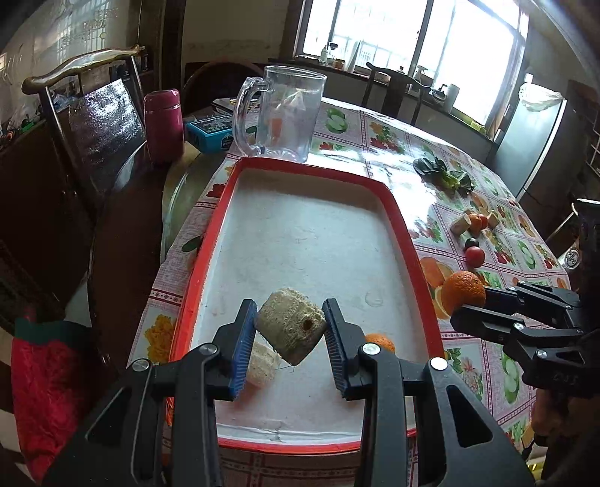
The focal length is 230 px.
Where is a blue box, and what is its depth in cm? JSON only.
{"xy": [209, 136], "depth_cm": 31.1}
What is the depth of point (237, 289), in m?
0.193
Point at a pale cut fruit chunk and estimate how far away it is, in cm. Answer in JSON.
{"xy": [292, 323], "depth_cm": 9.6}
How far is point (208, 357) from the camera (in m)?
0.073
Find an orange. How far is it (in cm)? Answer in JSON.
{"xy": [463, 288], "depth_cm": 11.6}
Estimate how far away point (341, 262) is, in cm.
23.1
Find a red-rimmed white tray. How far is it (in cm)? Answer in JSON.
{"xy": [319, 232], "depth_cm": 25.4}
